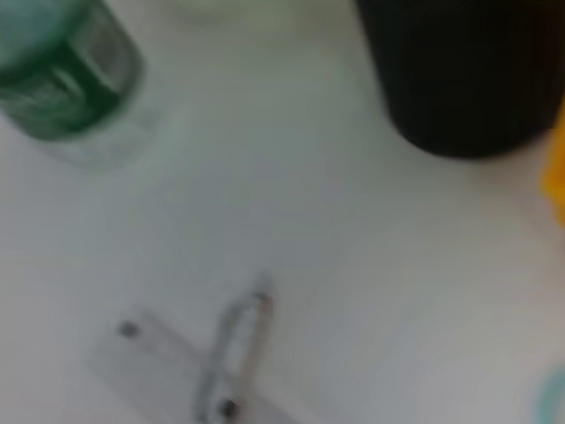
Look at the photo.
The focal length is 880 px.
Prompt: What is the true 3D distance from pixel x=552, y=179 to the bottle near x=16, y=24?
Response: About 190 millimetres.

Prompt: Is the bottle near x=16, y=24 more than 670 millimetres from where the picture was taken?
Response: No.

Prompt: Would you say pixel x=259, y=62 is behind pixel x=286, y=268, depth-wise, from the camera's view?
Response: Yes.

